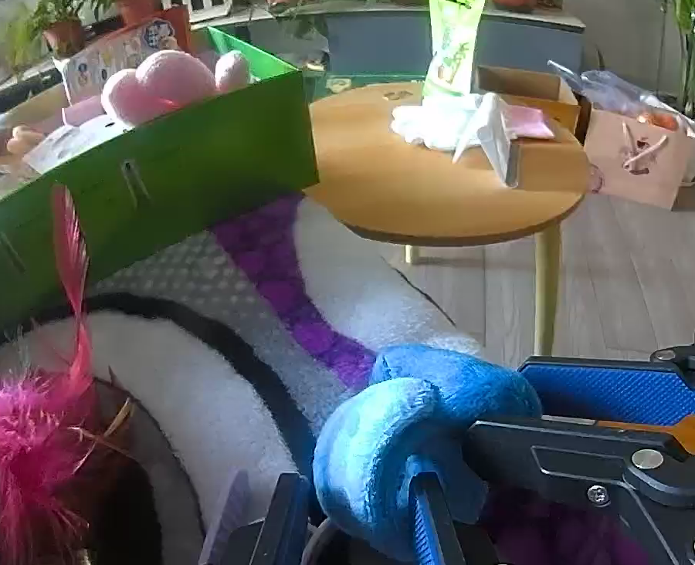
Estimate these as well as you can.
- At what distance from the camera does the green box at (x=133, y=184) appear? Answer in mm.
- 209 mm
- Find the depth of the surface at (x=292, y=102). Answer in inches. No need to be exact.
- 9 in
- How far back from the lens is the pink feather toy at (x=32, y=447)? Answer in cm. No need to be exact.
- 10 cm
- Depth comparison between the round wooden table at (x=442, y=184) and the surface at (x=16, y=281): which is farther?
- The round wooden table at (x=442, y=184)
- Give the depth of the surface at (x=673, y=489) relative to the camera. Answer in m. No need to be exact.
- 0.06 m
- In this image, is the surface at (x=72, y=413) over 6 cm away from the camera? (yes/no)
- Yes
